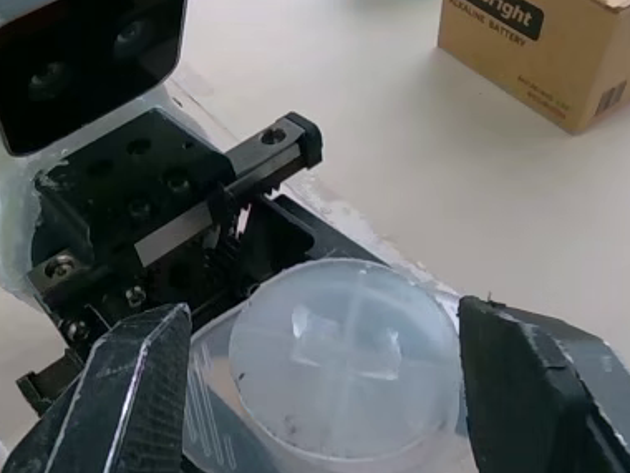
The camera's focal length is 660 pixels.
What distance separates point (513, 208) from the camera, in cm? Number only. 39.8
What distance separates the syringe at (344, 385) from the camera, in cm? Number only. 11.4
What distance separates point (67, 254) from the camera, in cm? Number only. 14.3
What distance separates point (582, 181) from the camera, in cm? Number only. 40.7
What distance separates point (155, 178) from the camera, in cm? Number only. 14.1
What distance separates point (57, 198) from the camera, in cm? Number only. 13.8
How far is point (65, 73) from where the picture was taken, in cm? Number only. 11.4
